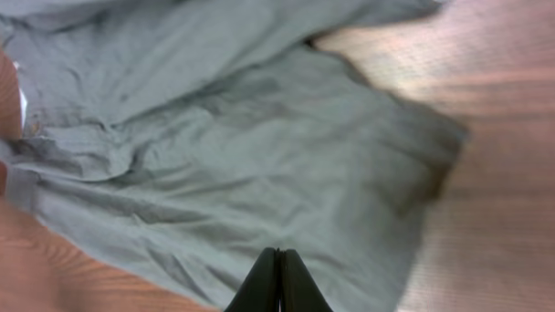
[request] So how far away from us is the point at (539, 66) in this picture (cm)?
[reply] 15.7 centimetres
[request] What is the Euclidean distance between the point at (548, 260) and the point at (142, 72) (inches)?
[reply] 13.1 inches
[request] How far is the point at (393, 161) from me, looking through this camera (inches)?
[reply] 7.9 inches
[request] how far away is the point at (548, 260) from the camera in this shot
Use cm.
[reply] 17.3 centimetres
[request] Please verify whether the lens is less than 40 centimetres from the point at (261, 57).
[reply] yes
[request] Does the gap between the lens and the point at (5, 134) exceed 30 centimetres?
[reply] yes
